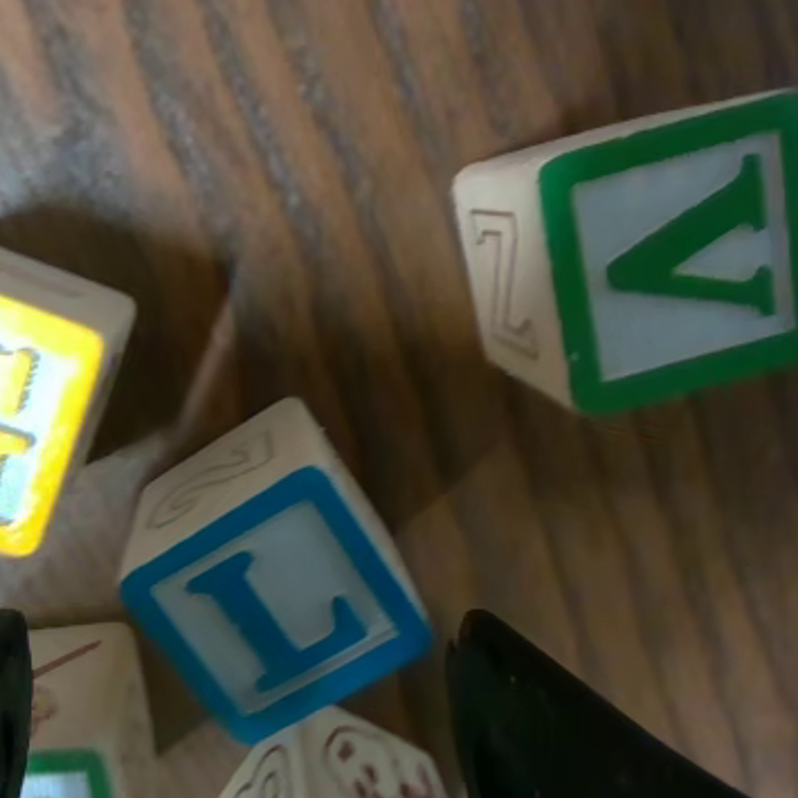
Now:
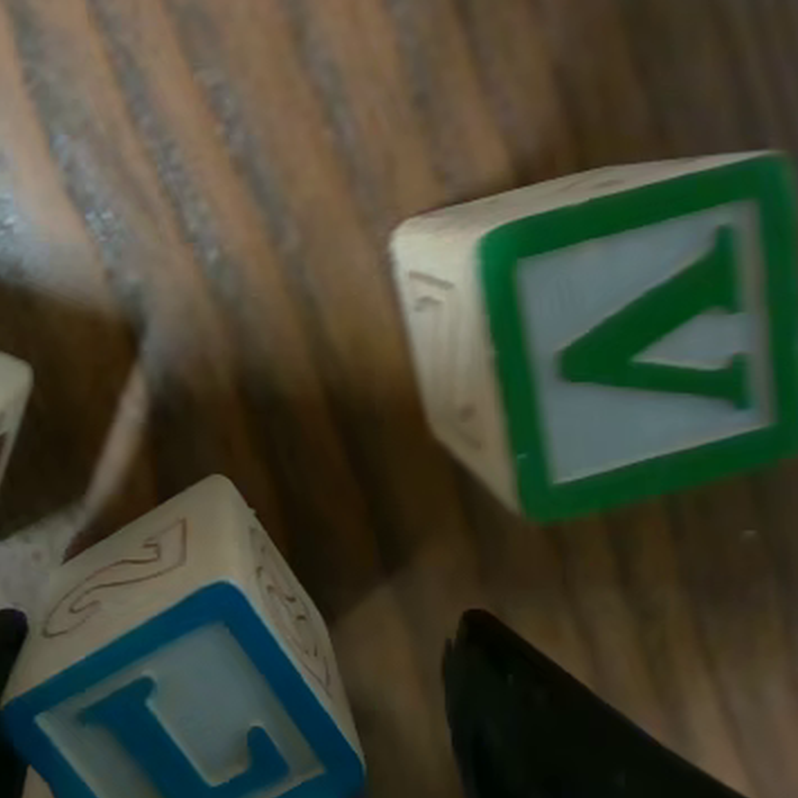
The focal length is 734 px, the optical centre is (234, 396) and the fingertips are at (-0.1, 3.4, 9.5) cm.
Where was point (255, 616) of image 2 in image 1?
[338, 497]
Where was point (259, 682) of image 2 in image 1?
[341, 555]
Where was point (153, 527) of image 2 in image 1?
[239, 439]
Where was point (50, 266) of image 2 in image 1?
[152, 210]
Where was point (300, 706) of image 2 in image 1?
[375, 577]
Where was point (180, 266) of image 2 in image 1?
[266, 210]
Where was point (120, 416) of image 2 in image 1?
[210, 345]
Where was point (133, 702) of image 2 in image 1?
[234, 574]
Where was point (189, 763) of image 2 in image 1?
[281, 628]
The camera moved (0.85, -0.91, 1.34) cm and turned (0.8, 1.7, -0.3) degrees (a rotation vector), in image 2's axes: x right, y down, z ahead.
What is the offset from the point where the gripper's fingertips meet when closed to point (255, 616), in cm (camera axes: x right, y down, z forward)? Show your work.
Same point in image 1: (338, 497)
Lens distortion: small
With the camera's turn undone = (338, 497) rotated by (-0.8, -1.7, 0.3) degrees = (316, 508)
Parallax in y = 508 - 616 = -108 px
Pixels from centre = 508 - 396 = 112 px
Depth = (focal length · move down - pixels from centre · move ahead) / parallax = (734 · (-0.91) - 112 · 1.34) / (-108) = (-667.94 - 150.08) / (-108) = -818.02 / (-108) = 7.6 cm
Right of the camera = (x - centre x) · depth / focal length = (255 - 234) · 7.6 / 734 = 0.2 cm
Down from the camera = (y - centre y) · depth / focal length = (616 - 396) · 7.6 / 734 = 2.3 cm
From the fingertips = (right, down, depth) - fingertips = (0.2, 2.3, 7.6) - (-0.1, 3.4, 9.5) = (0.3, -1.1, -1.9) cm
Is that point where the fingertips would close? no
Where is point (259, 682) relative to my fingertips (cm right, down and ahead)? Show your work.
Same point in image 1: (341, 555)
Lens distortion: small
With the camera's turn undone = (341, 555) rotated by (-0.8, -1.7, 0.3) degrees = (318, 566)
Parallax in y = 566 - 682 = -116 px
Pixels from centre = 566 - 396 = 170 px
Depth = (focal length · move down - pixels from centre · move ahead) / parallax = (734 · (-0.91) - 170 · 1.34) / (-116) = (-667.94 - 227.8) / (-116) = -895.74 / (-116) = 7.7 cm
Right of the camera = (x - centre x) · depth / focal length = (259 - 234) · 7.7 / 734 = 0.3 cm
Down from the camera = (y - centre y) · depth / focal length = (682 - 396) · 7.7 / 734 = 3.0 cm
From the fingertips = (right, down, depth) - fingertips = (0.3, 3.0, 7.7) - (-0.1, 3.4, 9.5) = (0.4, -0.4, -1.8) cm
Is that point where the fingertips would close? maybe
